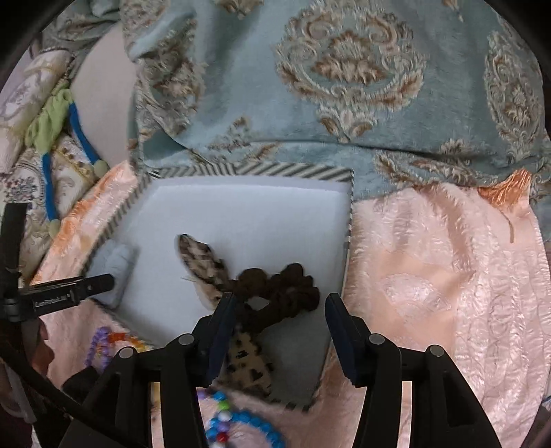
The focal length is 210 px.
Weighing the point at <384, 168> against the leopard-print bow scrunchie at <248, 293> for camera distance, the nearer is the leopard-print bow scrunchie at <248, 293>.
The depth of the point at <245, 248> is 0.22 m.
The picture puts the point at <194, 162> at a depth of 0.34 m.
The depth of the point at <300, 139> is 0.28 m.
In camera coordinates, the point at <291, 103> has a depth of 0.25 m.
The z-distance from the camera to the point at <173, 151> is 0.37 m.
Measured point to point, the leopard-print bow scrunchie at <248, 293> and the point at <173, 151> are 0.36 m apart.
